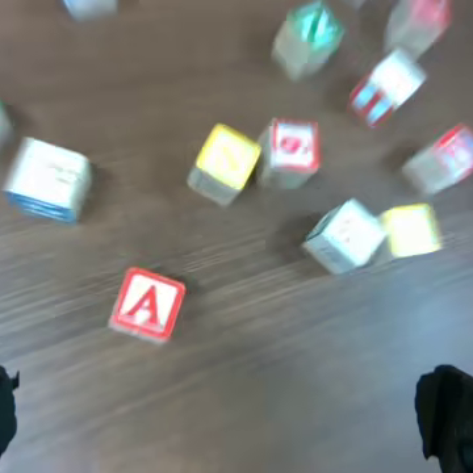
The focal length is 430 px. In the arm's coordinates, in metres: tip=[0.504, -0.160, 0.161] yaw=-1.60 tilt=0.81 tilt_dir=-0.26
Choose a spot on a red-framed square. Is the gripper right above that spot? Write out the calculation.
Red-framed square: pixel (134, 329)
Going straight down, the gripper lands at: (154, 382)
Error right in the image: about -0.015 m
Error up in the image: about 0.028 m
Image right, in the arm's axes = (cos(yaw), sin(yaw)) = (cos(-1.60), sin(-1.60)) = (-0.029, -1.000)
Image up, in the arm's axes = (-sin(yaw), cos(yaw)) = (1.000, -0.029)
Move = error right * image right + error up * image up = -0.015 * (-0.029, -1.000) + 0.028 * (1.000, -0.029) = (0.028, 0.014) m
New position = tip + move = (0.504, -0.160) + (0.028, 0.014) = (0.532, -0.146) m
Length of the move = sqrt(0.028^2 + 0.014^2) = 0.031 m
Lined up (within 0.02 m)? 0.031 >= 0.02, so no
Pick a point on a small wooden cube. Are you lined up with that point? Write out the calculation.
Small wooden cube: pixel (49, 179)
Going straight down, the gripper lands at: (154, 382)
Error right in the image: about -0.069 m
Error up in the image: about 0.110 m
Image right, in the arm's axes = (cos(yaw), sin(yaw)) = (cos(-1.60), sin(-1.60)) = (-0.029, -1.000)
Image up, in the arm's axes = (-sin(yaw), cos(yaw)) = (1.000, -0.029)
Move = error right * image right + error up * image up = -0.069 * (-0.029, -1.000) + 0.110 * (1.000, -0.029) = (0.112, 0.066) m
New position = tip + move = (0.504, -0.160) + (0.112, 0.066) = (0.616, -0.094) m
Length of the move = sqrt(0.112^2 + 0.066^2) = 0.130 m
Lined up (within 0.02 m)? 0.130 >= 0.02, so no
